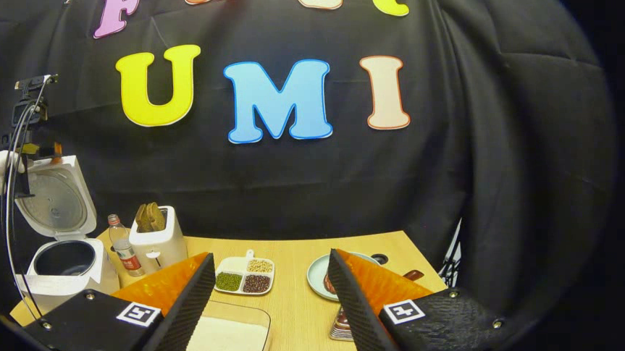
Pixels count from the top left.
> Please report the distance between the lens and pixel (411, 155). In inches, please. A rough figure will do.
32
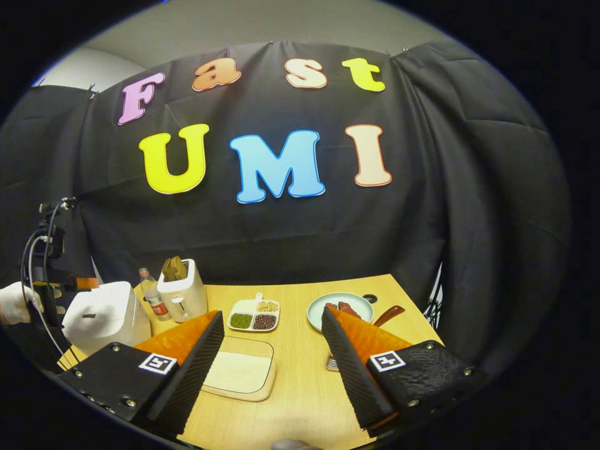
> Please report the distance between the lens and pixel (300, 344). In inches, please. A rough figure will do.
17
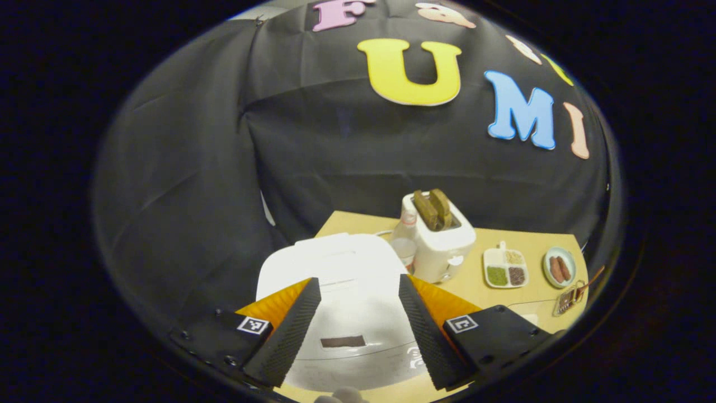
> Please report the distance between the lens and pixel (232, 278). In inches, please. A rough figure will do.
20
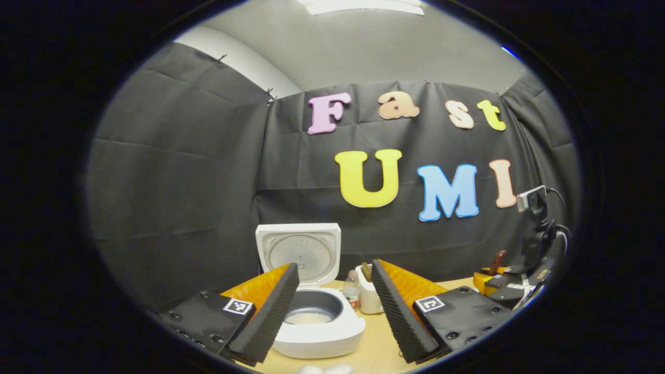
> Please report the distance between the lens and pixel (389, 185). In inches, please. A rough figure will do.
32
